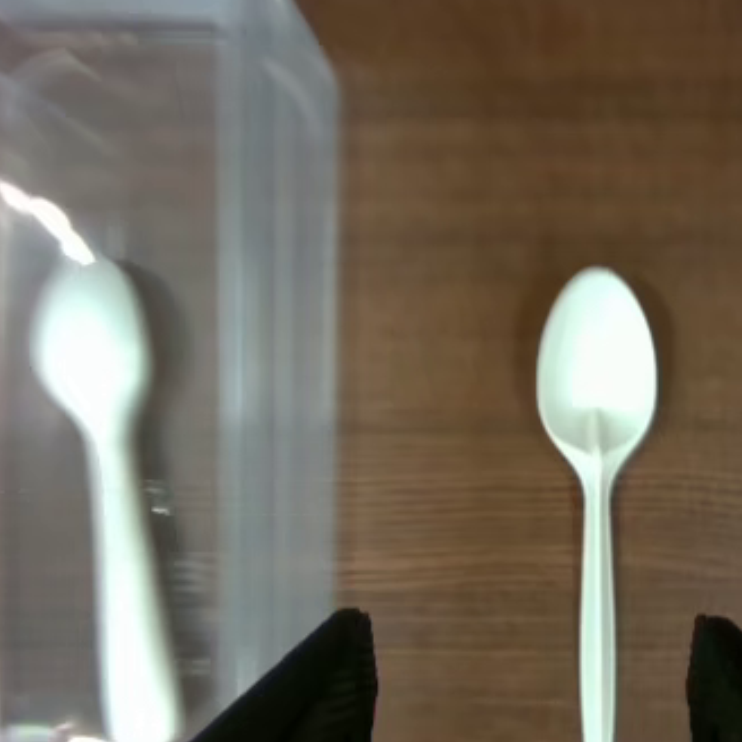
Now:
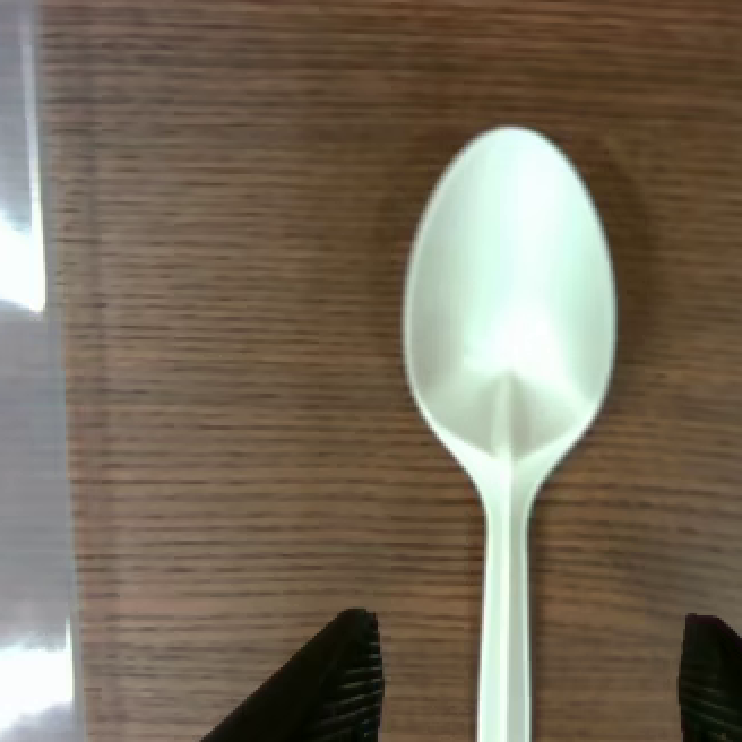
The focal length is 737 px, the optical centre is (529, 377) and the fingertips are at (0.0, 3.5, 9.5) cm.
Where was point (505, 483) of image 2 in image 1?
[596, 472]
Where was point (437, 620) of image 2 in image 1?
[553, 569]
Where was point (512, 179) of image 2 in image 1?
[596, 299]
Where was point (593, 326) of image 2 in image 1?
[644, 378]
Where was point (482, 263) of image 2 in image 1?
[581, 346]
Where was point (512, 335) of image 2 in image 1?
[597, 387]
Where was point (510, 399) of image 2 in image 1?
[597, 423]
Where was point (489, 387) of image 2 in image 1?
[585, 417]
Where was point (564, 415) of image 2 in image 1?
[628, 431]
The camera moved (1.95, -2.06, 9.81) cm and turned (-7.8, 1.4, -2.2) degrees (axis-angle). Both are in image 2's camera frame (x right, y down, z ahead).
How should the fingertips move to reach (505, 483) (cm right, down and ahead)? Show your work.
In image 1: (596, 472)
Lens distortion: small
Without the rotation = (596, 472) rotated by (7.8, -1.4, 2.2) degrees = (576, 373)
Disparity in y = 373 - 483 = -110 px
Pixels from centre = 373 - 377 = -4 px
Depth = (focal length · move down - pixels from centre · move ahead) / disparity = (737 · (-2.06) - (-4) · 9.81) / (-110) = (-1518.22 - (-39.24)) / (-110) = -1478.98 / (-110) = 13.4 cm
Right of the camera = (x - centre x) · depth / focal length = (505 - 529) · 13.4 / 737 = -0.4 cm
Down from the camera = (y - centre y) · depth / focal length = (483 - 377) · 13.4 / 737 = 1.9 cm
Offset = (right, down, depth) - fingertips = (-0.4, 1.9, 13.4) - (0.0, 3.5, 9.5) = (-0.4, -1.6, 3.9) cm
Is that point where the fingertips would close? no
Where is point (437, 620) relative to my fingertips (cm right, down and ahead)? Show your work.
In image 1: (553, 569)
Lens distortion: small
Without the rotation = (553, 569) rotated by (7.8, -1.4, 2.2) degrees = (529, 465)
Disparity in y = 465 - 620 = -155 px
Pixels from centre = 465 - 377 = 88 px
Depth = (focal length · move down - pixels from centre · move ahead) / disparity = (737 · (-2.06) - 88 · 9.81) / (-155) = (-1518.22 - 863.28) / (-155) = -2381.5 / (-155) = 15.4 cm
Right of the camera = (x - centre x) · depth / focal length = (437 - 529) · 15.4 / 737 = -1.9 cm
Down from the camera = (y - centre y) · depth / focal length = (620 - 377) · 15.4 / 737 = 5.1 cm
Offset = (right, down, depth) - fingertips = (-1.9, 5.1, 15.4) - (0.0, 3.5, 9.5) = (-1.9, 1.6, 5.9) cm
Is that point where the fingertips would close? no
